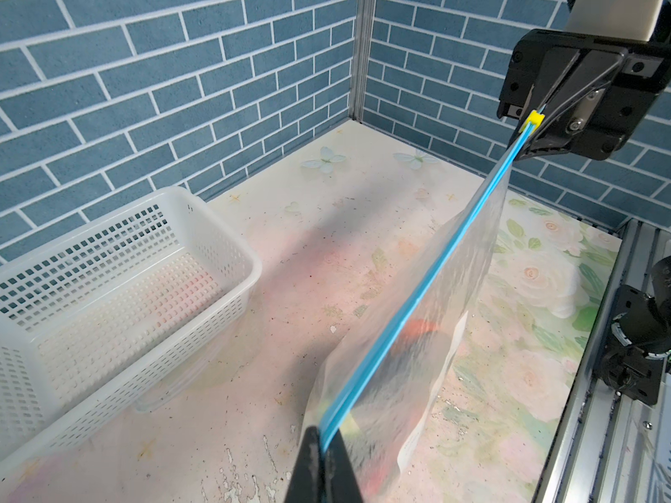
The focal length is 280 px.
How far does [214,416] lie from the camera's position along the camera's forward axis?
35.0 centimetres

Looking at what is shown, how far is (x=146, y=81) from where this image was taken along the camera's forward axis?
0.458 metres

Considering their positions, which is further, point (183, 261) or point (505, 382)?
point (183, 261)

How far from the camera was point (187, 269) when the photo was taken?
488mm

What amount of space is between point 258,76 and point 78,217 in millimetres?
430

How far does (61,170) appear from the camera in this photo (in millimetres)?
413

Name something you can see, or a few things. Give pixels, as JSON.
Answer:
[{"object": "zip-top bag", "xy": [430, 340]}]

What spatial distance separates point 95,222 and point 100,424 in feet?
0.888

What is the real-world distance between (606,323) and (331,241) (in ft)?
1.570

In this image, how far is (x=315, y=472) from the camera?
6.7 centimetres

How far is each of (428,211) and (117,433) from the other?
642 millimetres

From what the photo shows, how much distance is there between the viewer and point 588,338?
46.9cm

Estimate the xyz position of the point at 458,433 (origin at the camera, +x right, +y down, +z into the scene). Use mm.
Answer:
(159, 222, 360)

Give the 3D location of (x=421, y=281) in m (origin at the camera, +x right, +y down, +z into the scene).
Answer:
(0.027, 0.009, 0.090)

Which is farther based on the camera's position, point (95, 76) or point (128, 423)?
point (95, 76)

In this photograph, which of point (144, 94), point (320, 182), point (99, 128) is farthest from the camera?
point (320, 182)

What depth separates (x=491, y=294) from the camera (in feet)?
1.648

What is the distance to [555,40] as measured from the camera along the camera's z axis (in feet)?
0.764
